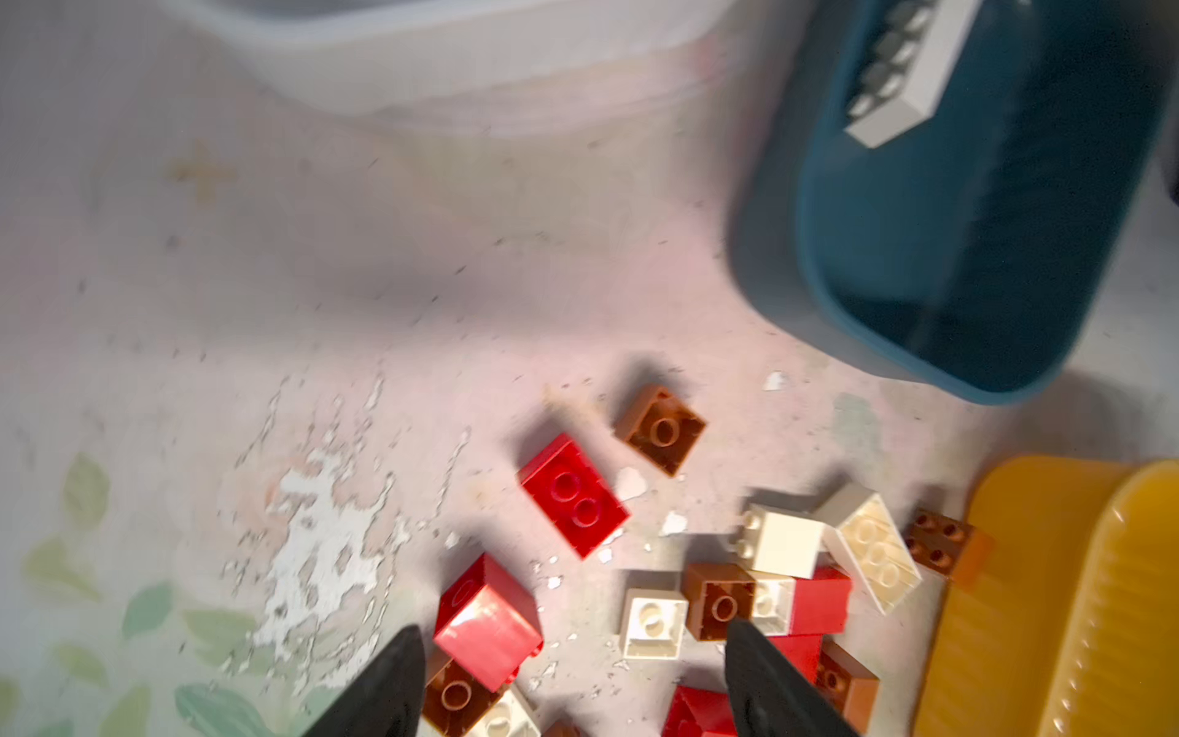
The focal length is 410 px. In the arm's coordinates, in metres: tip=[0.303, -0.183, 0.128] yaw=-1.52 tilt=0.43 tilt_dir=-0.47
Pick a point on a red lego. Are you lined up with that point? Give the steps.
Red lego: pixel (567, 487)
Going straight down, the gripper lands at: (517, 481)
Error right in the image ≈ 0.021 m
Error up in the image ≈ 0.001 m
Image right, in the arm's axes = (cos(yaw), sin(yaw)) = (cos(-1.52), sin(-1.52)) = (0.051, -0.999)
Image up, in the arm's axes = (-sin(yaw), cos(yaw)) = (0.999, 0.051)
Move = error right × image right + error up × image up = 0.021 × (0.051, -0.999) + 0.001 × (0.999, 0.051) = (0.002, -0.021) m
Target = tip + move = (0.303, -0.183) + (0.002, -0.021) = (0.305, -0.204) m
Distance to move = √(0.002² + (-0.021)²) = 0.021 m
Lined up (within 0.02 m)? 0.021 ≥ 0.02, so no
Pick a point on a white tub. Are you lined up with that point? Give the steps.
White tub: pixel (346, 57)
Going straight down, the gripper lands at: (517, 481)
Error right in the image ≈ -0.058 m
Error up in the image ≈ 0.147 m
Image right, in the arm's axes = (cos(yaw), sin(yaw)) = (cos(-1.52), sin(-1.52)) = (0.051, -0.999)
Image up, in the arm's axes = (-sin(yaw), cos(yaw)) = (0.999, 0.051)
Move = error right × image right + error up × image up = -0.058 × (0.051, -0.999) + 0.147 × (0.999, 0.051) = (0.144, 0.065) m
Target = tip + move = (0.303, -0.183) + (0.144, 0.065) = (0.447, -0.118) m
Distance to move = √(0.144² + 0.065²) = 0.158 m
Lined up (within 0.02 m)? 0.158 ≥ 0.02, so no
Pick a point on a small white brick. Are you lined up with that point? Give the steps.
Small white brick: pixel (780, 541)
Going straight down, the gripper lands at: (517, 481)
Error right in the image ≈ 0.144 m
Error up in the image ≈ -0.037 m
Image right, in the arm's axes = (cos(yaw), sin(yaw)) = (cos(-1.52), sin(-1.52)) = (0.051, -0.999)
Image up, in the arm's axes = (-sin(yaw), cos(yaw)) = (0.999, 0.051)
Move = error right × image right + error up × image up = 0.144 × (0.051, -0.999) + (-0.037) × (0.999, 0.051) = (-0.030, -0.146) m
Target = tip + move = (0.303, -0.183) + (-0.030, -0.146) = (0.273, -0.329) m
Distance to move = √((-0.030)² + (-0.146)²) = 0.149 m
Lined up (within 0.02 m)? 0.149 ≥ 0.02, so no
